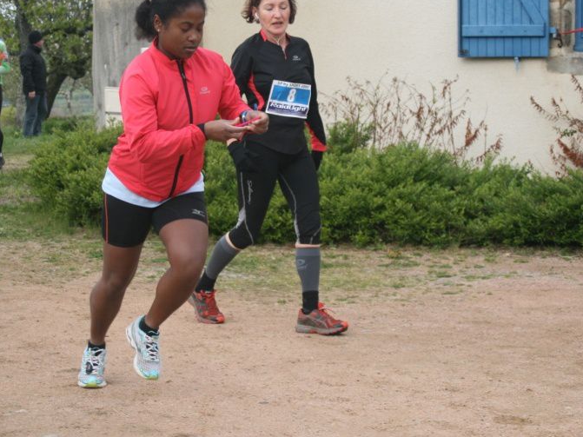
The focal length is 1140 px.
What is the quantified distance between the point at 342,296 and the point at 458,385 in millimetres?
2155

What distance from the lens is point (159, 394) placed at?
199 inches

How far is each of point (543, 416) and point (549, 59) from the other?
19.7ft

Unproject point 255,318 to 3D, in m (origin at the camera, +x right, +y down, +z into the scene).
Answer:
(-0.21, 0.59, 6.71)

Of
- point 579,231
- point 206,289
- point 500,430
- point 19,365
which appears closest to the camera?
point 500,430

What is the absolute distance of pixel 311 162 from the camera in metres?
6.39

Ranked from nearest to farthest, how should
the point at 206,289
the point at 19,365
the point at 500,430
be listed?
the point at 500,430 < the point at 19,365 < the point at 206,289

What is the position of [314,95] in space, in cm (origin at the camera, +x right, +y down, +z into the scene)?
(13, -69, 641)

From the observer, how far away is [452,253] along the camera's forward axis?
28.3 feet

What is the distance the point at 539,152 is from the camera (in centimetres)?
1027

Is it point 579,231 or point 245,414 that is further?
point 579,231

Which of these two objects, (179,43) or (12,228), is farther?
(12,228)

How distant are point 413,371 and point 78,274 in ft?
10.7

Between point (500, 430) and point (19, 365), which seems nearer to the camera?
point (500, 430)

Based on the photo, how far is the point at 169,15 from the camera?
479 cm

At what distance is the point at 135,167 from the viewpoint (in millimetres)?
4808

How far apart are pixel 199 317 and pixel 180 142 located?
217 cm

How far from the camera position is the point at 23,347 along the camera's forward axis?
5.88 metres

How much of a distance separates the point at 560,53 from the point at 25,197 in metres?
5.24

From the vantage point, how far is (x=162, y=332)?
6294 millimetres

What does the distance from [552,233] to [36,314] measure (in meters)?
3.95

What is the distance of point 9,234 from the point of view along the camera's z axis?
9432 mm

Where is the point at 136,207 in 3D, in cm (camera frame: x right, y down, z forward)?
(-66, -5, 487)
